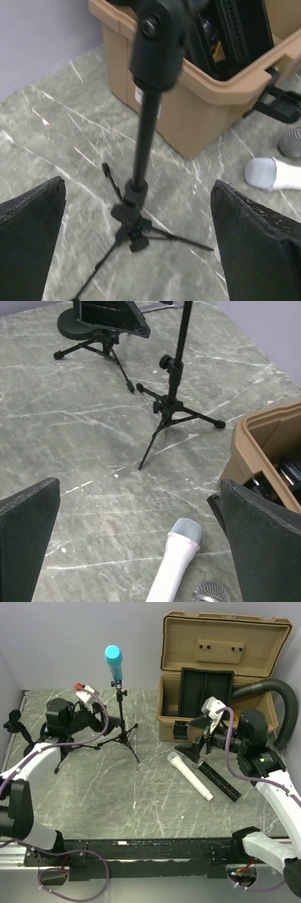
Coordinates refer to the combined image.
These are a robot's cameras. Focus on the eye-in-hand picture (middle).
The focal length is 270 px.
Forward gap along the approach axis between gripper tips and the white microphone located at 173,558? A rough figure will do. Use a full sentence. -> Depth-wise, along the approach, the white microphone located at 173,558 lies in front of the fingers by 5cm.
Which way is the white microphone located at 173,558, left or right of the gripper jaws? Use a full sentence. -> To grasp the white microphone located at 173,558, the jaws have to slide right.
